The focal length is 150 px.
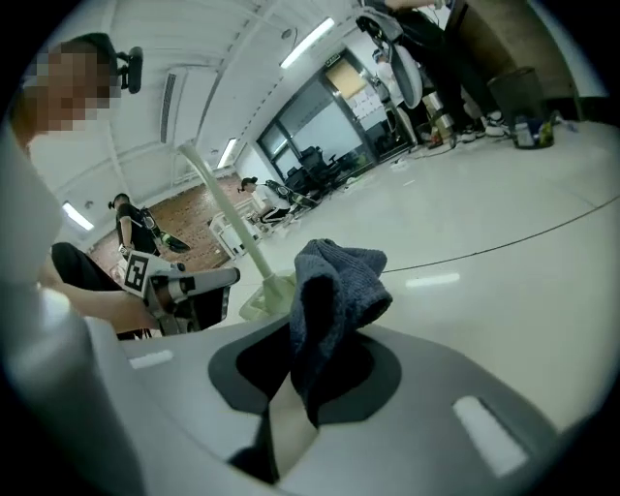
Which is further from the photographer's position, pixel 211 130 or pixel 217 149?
pixel 217 149

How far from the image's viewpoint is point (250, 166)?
13.904 ft

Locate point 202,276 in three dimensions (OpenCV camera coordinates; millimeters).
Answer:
(-149, 47, 174)

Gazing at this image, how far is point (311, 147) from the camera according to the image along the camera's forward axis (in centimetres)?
272.7

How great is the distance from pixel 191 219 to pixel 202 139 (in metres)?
2.090

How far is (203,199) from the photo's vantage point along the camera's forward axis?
12.228 ft

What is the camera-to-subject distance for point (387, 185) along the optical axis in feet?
2.559

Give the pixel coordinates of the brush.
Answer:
[246, 241]

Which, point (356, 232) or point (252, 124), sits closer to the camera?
point (356, 232)

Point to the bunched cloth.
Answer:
(334, 292)

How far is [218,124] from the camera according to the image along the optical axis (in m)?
2.495

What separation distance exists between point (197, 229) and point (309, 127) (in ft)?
12.978

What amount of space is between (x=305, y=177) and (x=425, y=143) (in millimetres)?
2719

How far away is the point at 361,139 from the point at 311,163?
1.224m

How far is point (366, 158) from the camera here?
9.464 feet

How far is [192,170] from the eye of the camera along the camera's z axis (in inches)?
126.97

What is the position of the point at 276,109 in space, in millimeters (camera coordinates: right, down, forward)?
(-916, -3552, 3069)

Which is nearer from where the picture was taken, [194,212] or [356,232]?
[356,232]

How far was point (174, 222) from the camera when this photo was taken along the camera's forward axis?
3015mm
